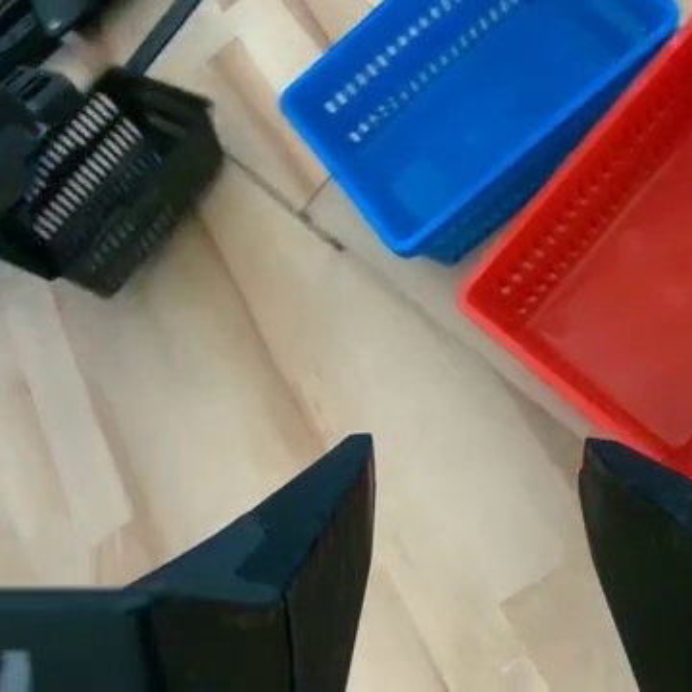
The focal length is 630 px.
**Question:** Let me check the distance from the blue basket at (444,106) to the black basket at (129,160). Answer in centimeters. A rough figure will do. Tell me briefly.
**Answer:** The 3D distance between the blue basket at (444,106) and the black basket at (129,160) comes to 21cm.

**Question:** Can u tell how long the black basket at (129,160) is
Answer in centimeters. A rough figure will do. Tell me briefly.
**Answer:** Based on the photo, the length of the black basket at (129,160) is estimated at 14cm.

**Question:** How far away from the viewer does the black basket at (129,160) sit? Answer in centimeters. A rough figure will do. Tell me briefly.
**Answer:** Seen from the camera, the black basket at (129,160) lies at a depth of 41cm.

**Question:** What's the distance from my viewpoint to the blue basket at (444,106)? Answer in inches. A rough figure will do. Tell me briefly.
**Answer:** From the lens, the blue basket at (444,106) is about 14in away.

